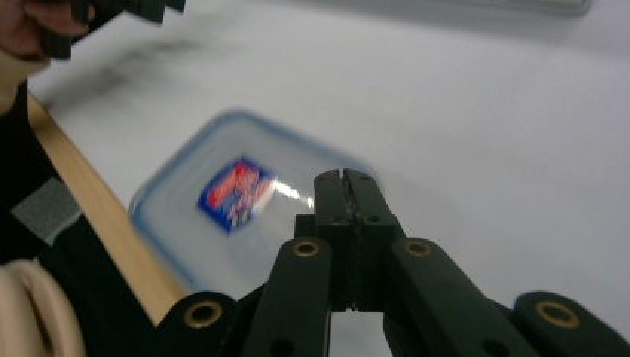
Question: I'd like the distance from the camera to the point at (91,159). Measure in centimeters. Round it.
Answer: 31 cm

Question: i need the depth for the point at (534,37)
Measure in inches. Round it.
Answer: 9 in

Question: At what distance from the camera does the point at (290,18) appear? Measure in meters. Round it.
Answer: 0.35 m

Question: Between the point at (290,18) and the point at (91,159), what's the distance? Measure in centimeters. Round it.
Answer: 25 cm

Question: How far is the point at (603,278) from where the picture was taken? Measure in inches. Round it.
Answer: 6 in

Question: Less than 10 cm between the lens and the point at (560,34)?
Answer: No

